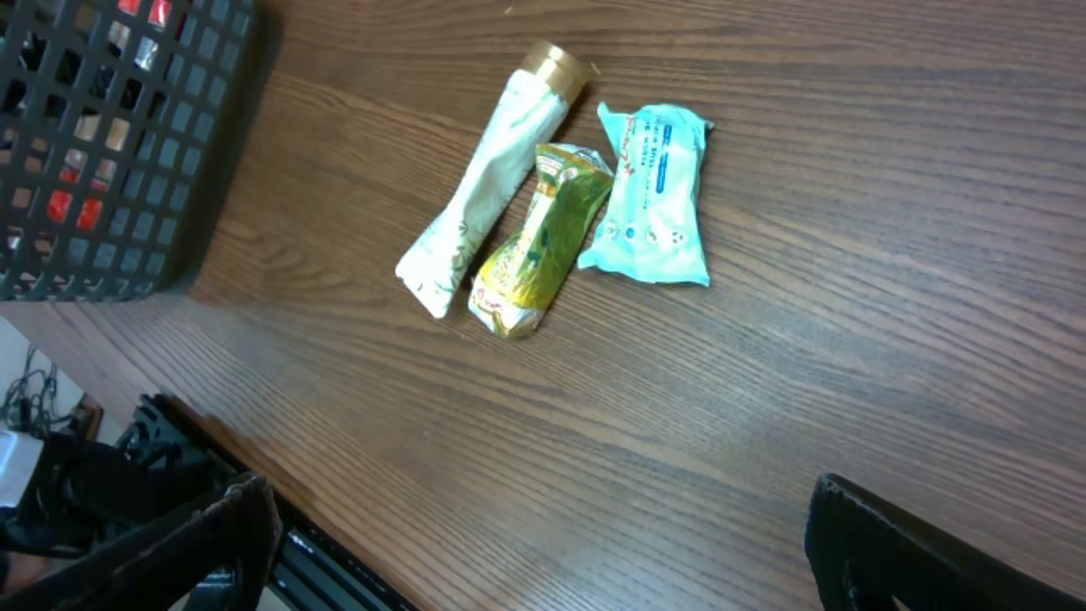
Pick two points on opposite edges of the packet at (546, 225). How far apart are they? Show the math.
Real size ≈ 14.1 cm
Endpoints: (496, 333), (582, 149)
Size in the image = √((582 - 496)² + (333 - 149)²) = 203 px
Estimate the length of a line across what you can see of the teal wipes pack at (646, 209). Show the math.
Real size ≈ 11.6 cm
Endpoints: (642, 280), (653, 105)
Size in the image = √((653 - 642)² + (280 - 105)²) = 175 px
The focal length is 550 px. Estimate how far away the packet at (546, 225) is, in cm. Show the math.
Depth = focal length · real size / size in the image = 550 · 14.1 / 203 = 38.2 cm
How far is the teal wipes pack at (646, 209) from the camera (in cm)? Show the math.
Depth = focal length · real size / size in the image = 550 · 11.6 / 175 = 36.5 cm
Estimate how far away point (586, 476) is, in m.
0.385
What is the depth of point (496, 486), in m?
0.413
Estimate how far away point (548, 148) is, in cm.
38.0
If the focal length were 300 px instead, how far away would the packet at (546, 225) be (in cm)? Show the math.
Depth = focal length · real size / size in the image = 300 · 14.1 / 203 = 20.8 cm
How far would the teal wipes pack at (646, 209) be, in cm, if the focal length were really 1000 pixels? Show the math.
Depth = focal length · real size / size in the image = 1000 · 11.6 / 175 = 66.3 cm
